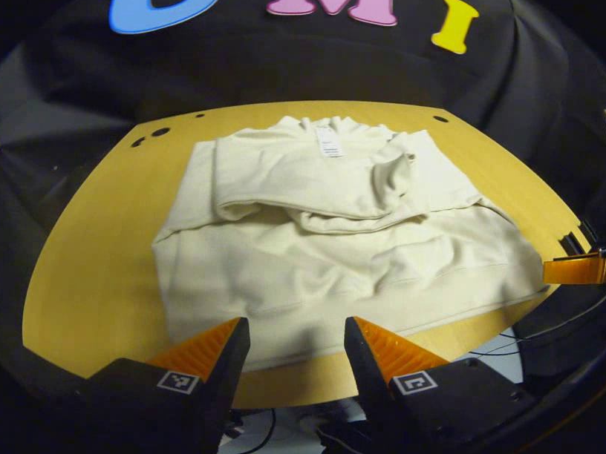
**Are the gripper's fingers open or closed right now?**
Open, with a gap between

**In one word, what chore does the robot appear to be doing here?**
Folding

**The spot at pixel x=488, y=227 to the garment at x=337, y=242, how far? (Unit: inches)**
I get 8.4 in.

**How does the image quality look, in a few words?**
Slightly soft and grainy

